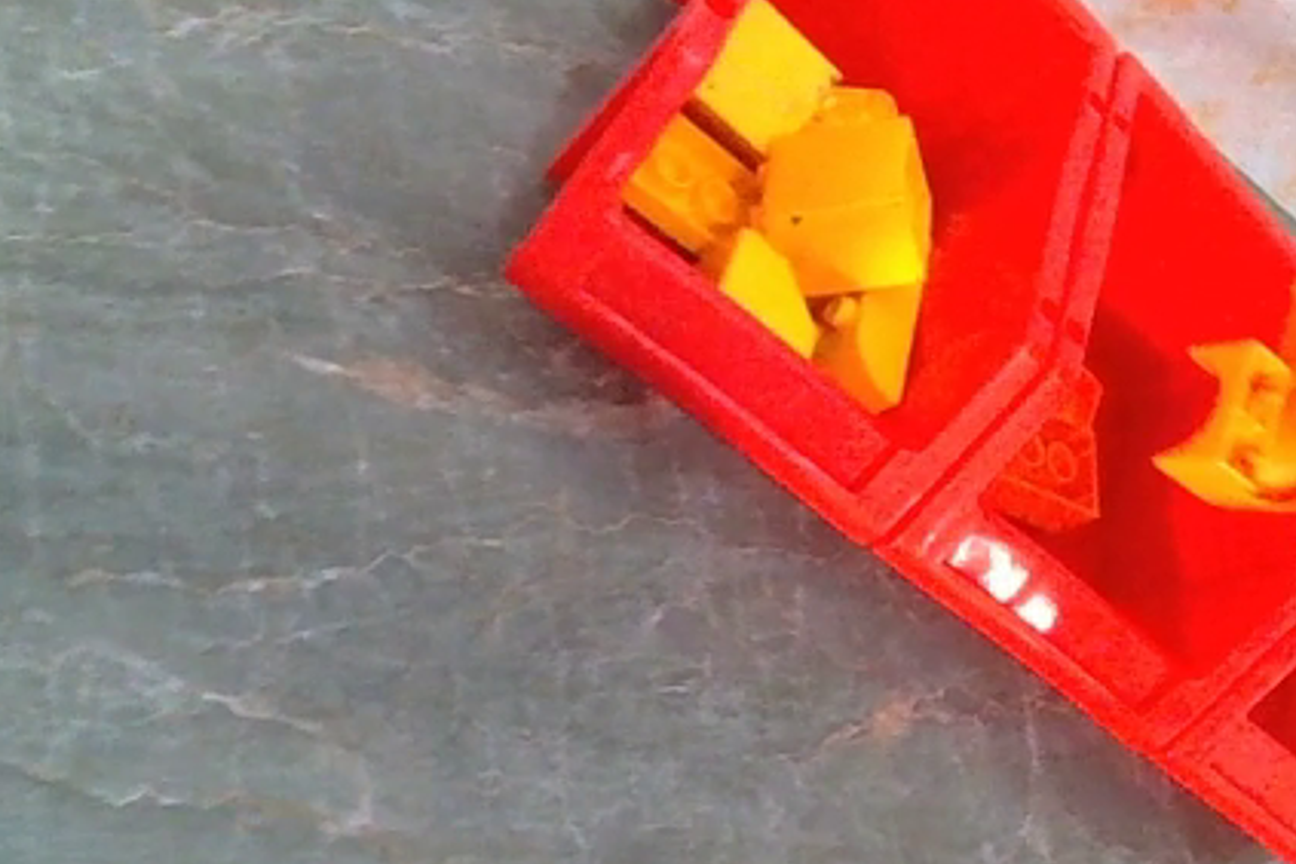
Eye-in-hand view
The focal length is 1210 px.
> Is the yellow brick at (850, 209) too wide for the fingers, given they open to 1.9 cm? Answer yes or no.
Yes
> Right or left: which way would the yellow brick at (850, 209) need to move to be horizontally centred in the frame?
left
> how far and which way, in camera directions (left/right, up/down, forward/back), is the yellow brick at (850, 209) from the yellow lego at (767, 81)? [cm] Use signs: + is right and up and forward.
[2, -4, -1]
